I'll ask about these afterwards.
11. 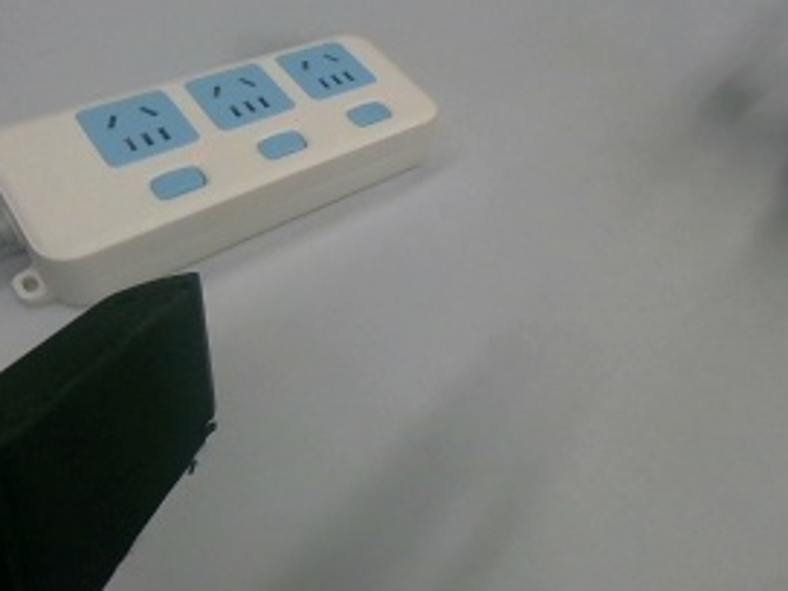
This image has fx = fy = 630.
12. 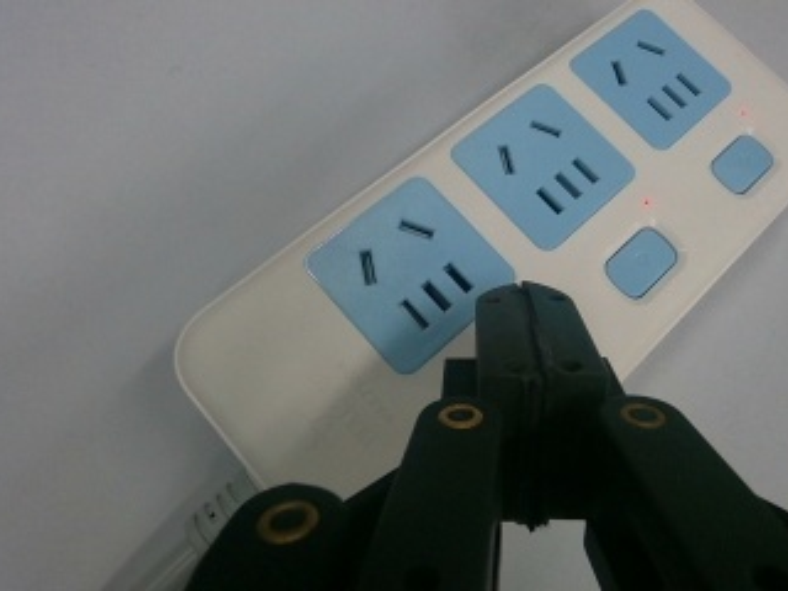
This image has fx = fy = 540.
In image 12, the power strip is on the right.
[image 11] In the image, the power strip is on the left.
